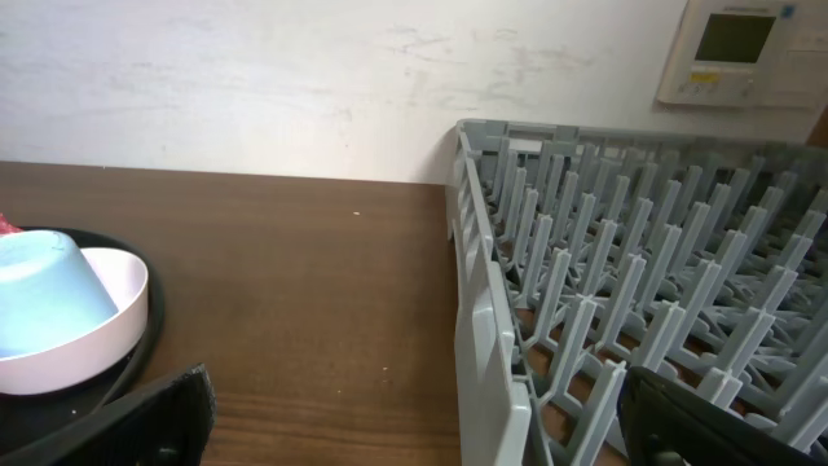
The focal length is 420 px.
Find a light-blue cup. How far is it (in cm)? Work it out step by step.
Pixel: (56, 302)
Edge pixels: (58, 232), (58, 344)
Span in pixels = 344 − 232 = 112 px
Actual span ≈ 7.4 cm
Depth = focal length × actual span / span in pixels = 420 × 7.4 / 112 = 27.8 cm
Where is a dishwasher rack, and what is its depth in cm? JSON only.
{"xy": [559, 205], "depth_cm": 50.0}
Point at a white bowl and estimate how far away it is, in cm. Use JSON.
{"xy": [35, 373], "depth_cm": 25.8}
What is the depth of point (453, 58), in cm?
53.6
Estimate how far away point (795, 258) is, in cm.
31.3
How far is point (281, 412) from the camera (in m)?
0.280
